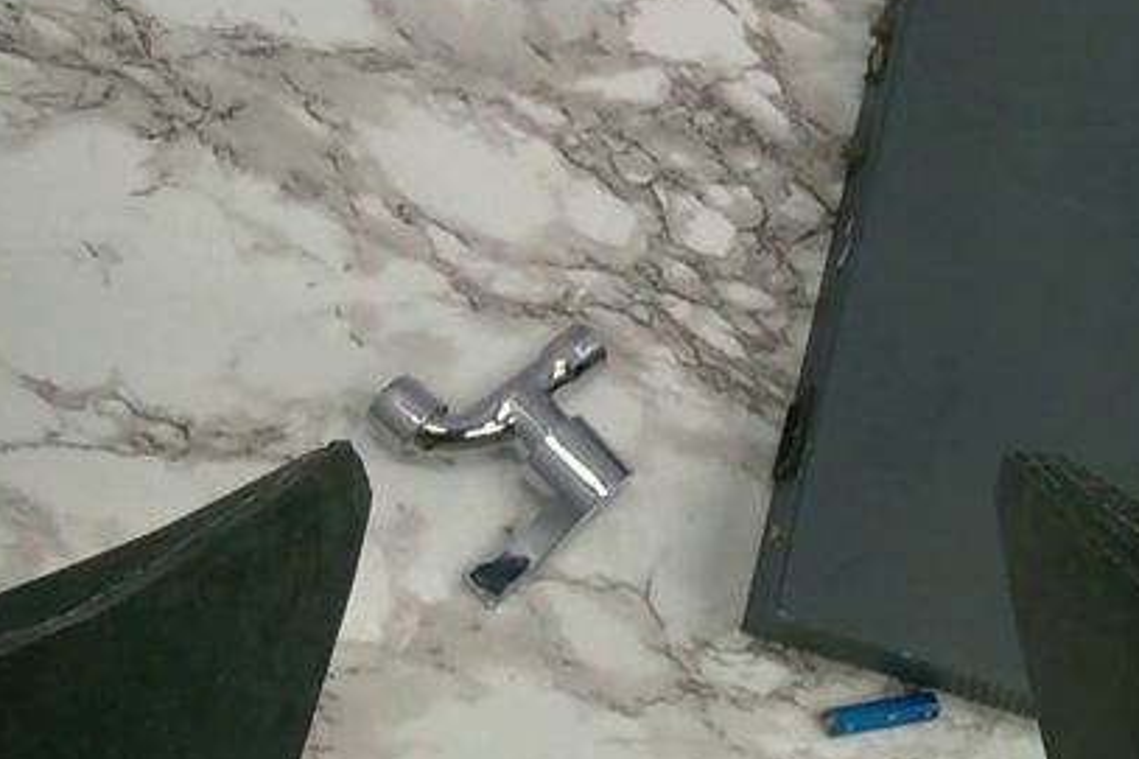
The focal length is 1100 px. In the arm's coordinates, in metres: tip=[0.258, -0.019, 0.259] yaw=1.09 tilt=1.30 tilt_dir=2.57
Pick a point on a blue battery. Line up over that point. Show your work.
Blue battery: pixel (916, 707)
Where the gripper would land: (495, 680)
Offset right in the picture: about 0.149 m
Offset up in the picture: about -0.005 m
Picture right, in the arm's axes = (cos(yaw), sin(yaw)) = (cos(1.09), sin(1.09)) = (0.462, 0.887)
Picture up, in the arm's axes = (-sin(yaw), cos(yaw)) = (-0.887, 0.462)
Move = offset right * picture right + offset up * picture up = 0.149 * (0.462, 0.887) + (-0.005) * (-0.887, 0.462) = (0.073, 0.130) m
New position = tip + move = (0.258, -0.019) + (0.073, 0.130) = (0.331, 0.111) m
Distance to move = sqrt(0.073^2 + 0.130^2) = 0.149 m
Already lined up (within 0.02 m)? 0.149 >= 0.02, so no
